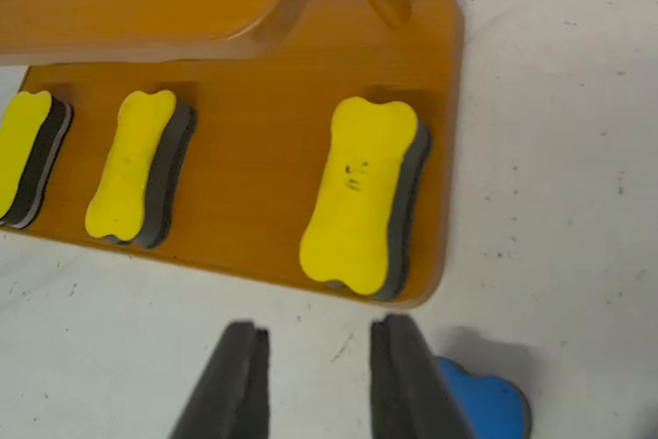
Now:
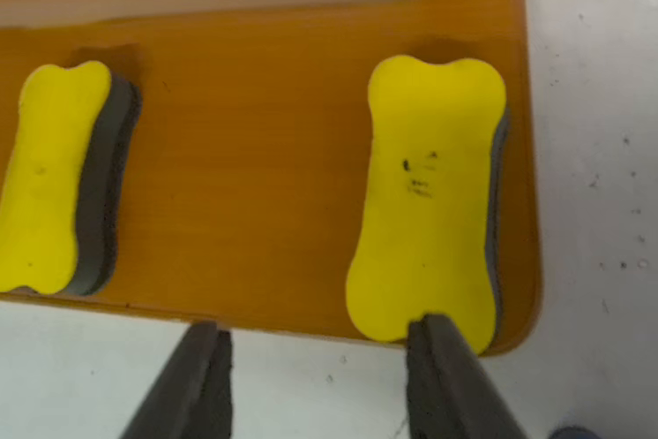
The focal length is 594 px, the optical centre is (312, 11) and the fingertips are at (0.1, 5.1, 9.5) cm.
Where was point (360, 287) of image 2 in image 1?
[308, 247]
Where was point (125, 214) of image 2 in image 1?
[179, 196]
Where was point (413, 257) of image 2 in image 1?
[343, 229]
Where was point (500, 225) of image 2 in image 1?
[415, 218]
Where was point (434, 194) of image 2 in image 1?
[362, 189]
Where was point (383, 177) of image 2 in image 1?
[332, 177]
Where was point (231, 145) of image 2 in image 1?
[250, 153]
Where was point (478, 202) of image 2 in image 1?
[387, 196]
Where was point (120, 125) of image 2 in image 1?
[181, 136]
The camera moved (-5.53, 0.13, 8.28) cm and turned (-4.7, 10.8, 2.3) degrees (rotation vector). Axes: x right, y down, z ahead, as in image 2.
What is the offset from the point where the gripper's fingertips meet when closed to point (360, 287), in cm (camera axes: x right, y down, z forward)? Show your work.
In image 1: (308, 247)
Lens distortion: small
With the camera's turn undone = (308, 247) rotated by (4.7, -10.8, -2.3) degrees = (205, 198)
Disparity in x = 205 - 360 = -155 px
Pixels from centre = 205 - 312 = -107 px
Depth = (focal length * move right - pixels from centre * move ahead) / disparity = (594 * (-5.53) - (-107) * 8.28) / (-155) = (-3284.82 - (-885.96)) / (-155) = -2398.86 / (-155) = 15.5 cm
Right of the camera ~ 1.2 cm
Down from the camera ~ 6.7 cm
Offset = (right, down, depth) - fingertips = (1.2, 6.7, 15.5) - (0.1, 5.1, 9.5) = (1.1, 1.6, 6.0) cm
Between the fingers? no
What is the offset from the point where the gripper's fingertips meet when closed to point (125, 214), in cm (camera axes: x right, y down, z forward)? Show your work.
In image 1: (179, 196)
Lens distortion: small
With the camera's turn undone = (179, 196) rotated by (4.7, -10.8, -2.3) degrees = (66, 161)
Disparity in x = 66 - 125 = -59 px
Pixels from centre = 66 - 312 = -246 px
Depth = (focal length * move right - pixels from centre * move ahead) / disparity = (594 * (-5.53) - (-246) * 8.28) / (-59) = (-3284.82 - (-2036.88)) / (-59) = -1247.94 / (-59) = 21.2 cm
Right of the camera ~ -6.7 cm
Down from the camera ~ 6.8 cm
Offset = (right, down, depth) - fingertips = (-6.7, 6.8, 21.2) - (0.1, 5.1, 9.5) = (-6.8, 1.7, 11.7) cm
Between the fingers? no
